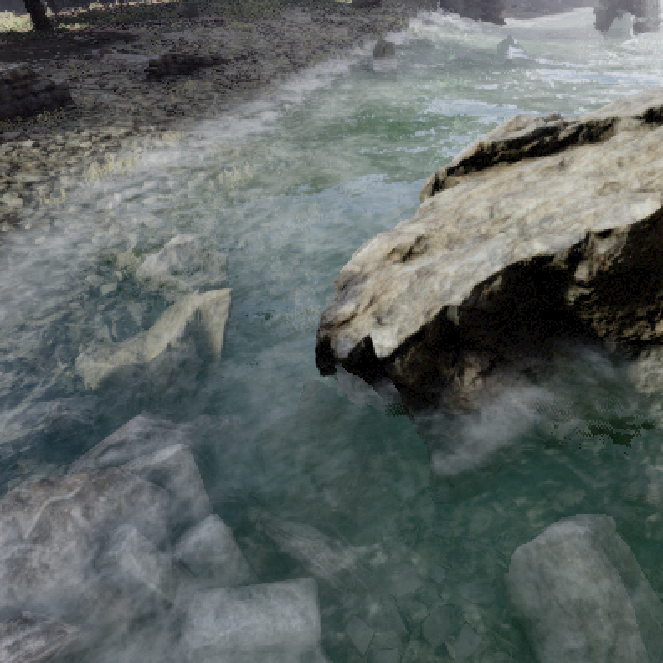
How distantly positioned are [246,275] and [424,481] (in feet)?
10.6

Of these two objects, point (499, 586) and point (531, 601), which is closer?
point (531, 601)

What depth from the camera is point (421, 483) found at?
14.3 feet

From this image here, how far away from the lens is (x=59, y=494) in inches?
136

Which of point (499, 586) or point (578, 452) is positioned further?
point (578, 452)

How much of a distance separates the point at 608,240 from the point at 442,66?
13.7 m

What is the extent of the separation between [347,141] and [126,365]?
6.19 metres

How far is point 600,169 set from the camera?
138 inches

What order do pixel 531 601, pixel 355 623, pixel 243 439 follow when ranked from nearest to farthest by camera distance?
pixel 531 601 < pixel 355 623 < pixel 243 439

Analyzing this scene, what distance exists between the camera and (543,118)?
5.48 metres

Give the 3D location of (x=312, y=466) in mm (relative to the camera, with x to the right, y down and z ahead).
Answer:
(-119, 1051, 4458)

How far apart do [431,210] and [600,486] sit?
8.24 ft

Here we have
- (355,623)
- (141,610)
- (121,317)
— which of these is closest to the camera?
(141,610)

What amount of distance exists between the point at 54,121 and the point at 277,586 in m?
8.29

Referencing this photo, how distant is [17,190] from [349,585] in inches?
249

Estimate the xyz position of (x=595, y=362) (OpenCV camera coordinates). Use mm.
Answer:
(1892, 222, 3641)

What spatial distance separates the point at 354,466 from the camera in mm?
4320

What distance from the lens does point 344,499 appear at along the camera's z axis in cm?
418

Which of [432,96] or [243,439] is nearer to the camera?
[243,439]

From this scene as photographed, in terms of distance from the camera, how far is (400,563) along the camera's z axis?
3911 millimetres

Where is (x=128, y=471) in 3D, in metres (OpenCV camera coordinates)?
(-1.25, 0.86, 3.73)

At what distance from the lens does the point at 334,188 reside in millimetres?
8138

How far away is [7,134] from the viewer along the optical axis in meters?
8.34
